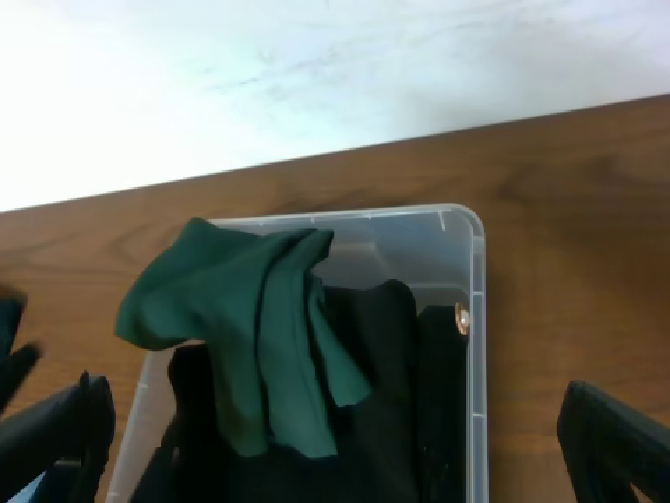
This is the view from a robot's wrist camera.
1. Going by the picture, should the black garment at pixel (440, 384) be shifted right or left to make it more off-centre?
right
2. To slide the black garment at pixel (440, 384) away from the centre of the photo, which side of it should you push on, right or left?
left
